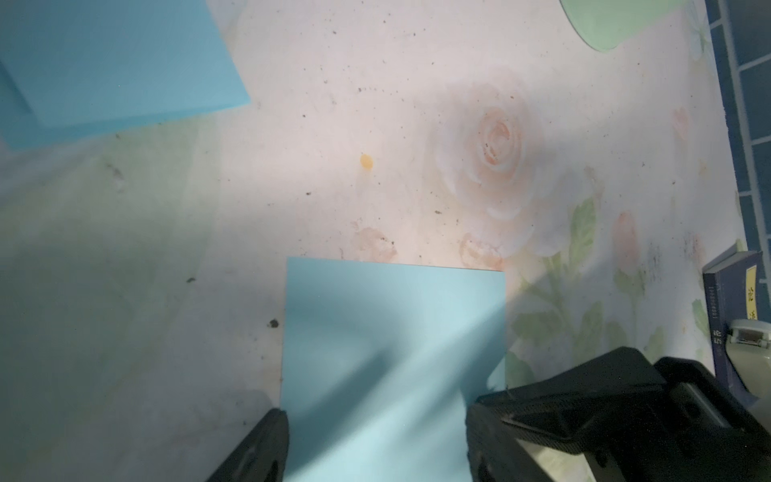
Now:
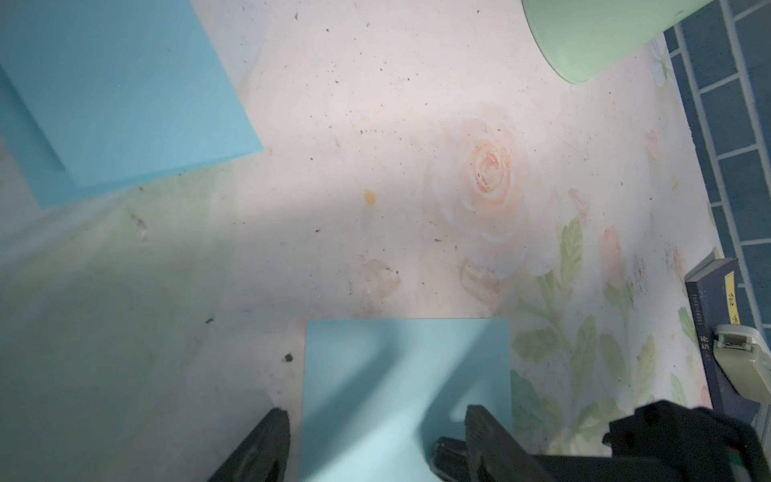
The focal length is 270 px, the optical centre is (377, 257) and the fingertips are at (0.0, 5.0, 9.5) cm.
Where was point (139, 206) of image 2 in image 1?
[116, 155]
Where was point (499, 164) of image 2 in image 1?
[510, 134]
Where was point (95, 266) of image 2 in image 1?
[70, 215]
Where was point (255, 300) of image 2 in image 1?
[240, 262]
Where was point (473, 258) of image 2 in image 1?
[476, 233]
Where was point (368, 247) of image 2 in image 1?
[362, 214]
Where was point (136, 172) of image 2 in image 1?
[109, 117]
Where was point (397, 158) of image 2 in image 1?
[398, 121]
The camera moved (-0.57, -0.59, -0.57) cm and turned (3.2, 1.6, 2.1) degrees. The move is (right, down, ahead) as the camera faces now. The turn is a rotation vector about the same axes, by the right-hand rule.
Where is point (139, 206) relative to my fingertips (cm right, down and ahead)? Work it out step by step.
Match in image 1: (116, 155)
Lens distortion: small
Without the rotation = (116, 155) rotated by (-3.2, -1.6, -2.1) degrees = (103, 179)
Shift in x = 103 - 139 = -36 px
Pixels from centre = 103 - 377 = -274 px
Depth = (focal length · move right - pixels from centre · move ahead) / shift = (270 · (-0.57) - (-274) · (-0.57)) / (-36) = (-153.9 - 156.18) / (-36) = -310.08 / (-36) = 8.6 cm
Right of the camera = (x - centre x) · depth / focal length = (139 - 377) · 8.6 / 270 = -7.6 cm
Down from the camera = (y - centre y) · depth / focal length = (206 - 257) · 8.6 / 270 = -1.6 cm
Offset = (right, down, depth) - fingertips = (-7.6, -1.6, 8.6) - (0.0, 5.0, 9.5) = (-7.6, -6.6, -0.9) cm
Would closing now pinch that exact spot? no
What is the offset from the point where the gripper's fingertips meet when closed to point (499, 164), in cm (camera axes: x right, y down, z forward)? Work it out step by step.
Match in image 1: (510, 134)
Lens distortion: small, but non-square pixels can throw off triangulation
Estimated depth ≈ 16.7 cm
Right of the camera ≈ 7.6 cm
Down from the camera ≈ -5.4 cm
Offset = (right, down, depth) - fingertips = (7.6, -5.4, 16.7) - (0.0, 5.0, 9.5) = (7.6, -10.4, 7.2) cm
Would closing now pinch that exact spot? no
